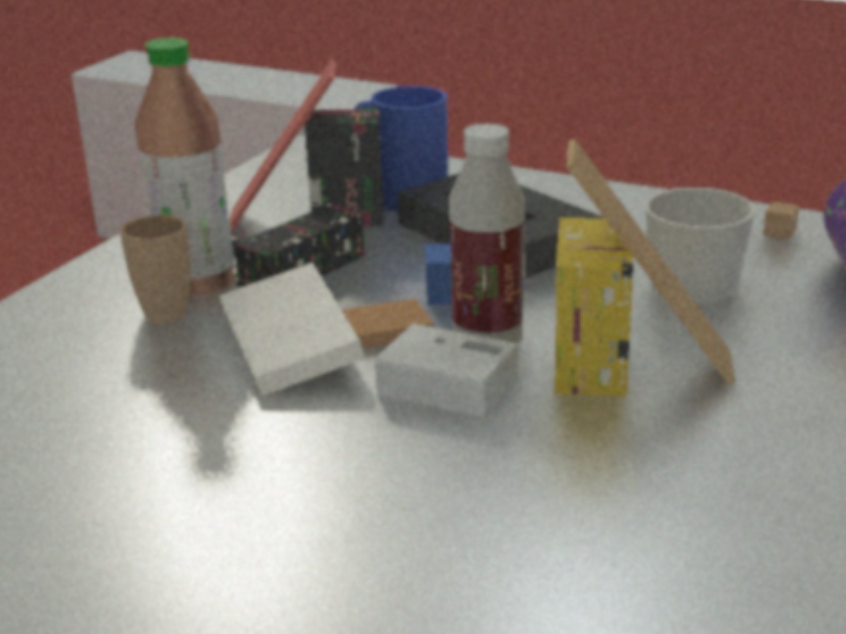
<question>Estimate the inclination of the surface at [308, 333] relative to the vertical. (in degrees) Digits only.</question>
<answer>78</answer>
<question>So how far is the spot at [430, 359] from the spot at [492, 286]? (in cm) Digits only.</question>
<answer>8.1</answer>
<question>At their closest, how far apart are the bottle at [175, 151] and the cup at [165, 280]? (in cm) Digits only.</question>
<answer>0.9</answer>
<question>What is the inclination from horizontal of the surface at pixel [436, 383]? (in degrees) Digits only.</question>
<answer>89</answer>
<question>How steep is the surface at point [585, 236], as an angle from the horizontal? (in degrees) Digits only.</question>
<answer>0</answer>
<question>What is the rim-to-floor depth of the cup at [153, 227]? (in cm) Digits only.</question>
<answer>6.2</answer>
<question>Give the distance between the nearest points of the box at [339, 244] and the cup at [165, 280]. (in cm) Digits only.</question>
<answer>4.3</answer>
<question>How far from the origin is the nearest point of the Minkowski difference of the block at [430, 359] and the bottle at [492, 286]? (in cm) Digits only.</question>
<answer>2.8</answer>
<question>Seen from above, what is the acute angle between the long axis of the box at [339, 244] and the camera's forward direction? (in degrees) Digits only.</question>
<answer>41</answer>
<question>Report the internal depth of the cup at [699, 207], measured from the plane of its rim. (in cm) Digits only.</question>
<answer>6.0</answer>
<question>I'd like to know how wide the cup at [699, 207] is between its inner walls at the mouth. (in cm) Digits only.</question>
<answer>7.9</answer>
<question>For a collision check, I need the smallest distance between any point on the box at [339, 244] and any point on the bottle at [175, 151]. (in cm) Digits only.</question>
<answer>0.9</answer>
